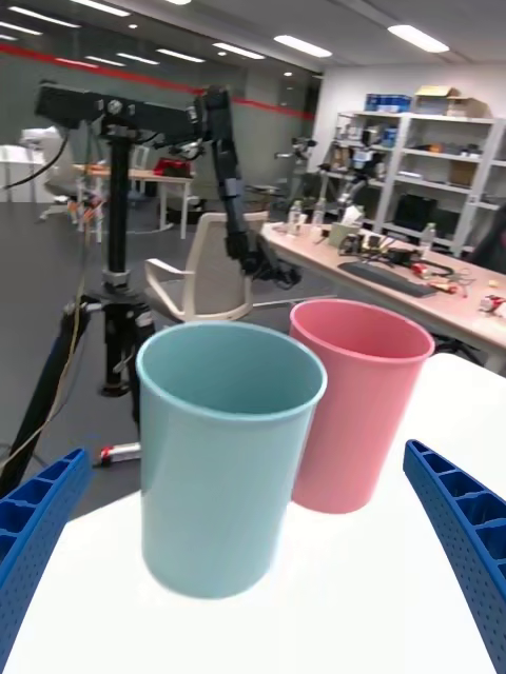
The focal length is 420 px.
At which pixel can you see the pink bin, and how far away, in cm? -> (357, 416), 44 centimetres
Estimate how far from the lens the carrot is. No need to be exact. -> This image doesn't seem to have a carrot in it.
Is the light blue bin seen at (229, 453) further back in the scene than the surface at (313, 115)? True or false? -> False
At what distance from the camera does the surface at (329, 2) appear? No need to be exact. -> 524 centimetres
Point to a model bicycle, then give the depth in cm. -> This photo doesn't show any model bicycle.
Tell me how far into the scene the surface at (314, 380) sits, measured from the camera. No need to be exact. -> 38 centimetres
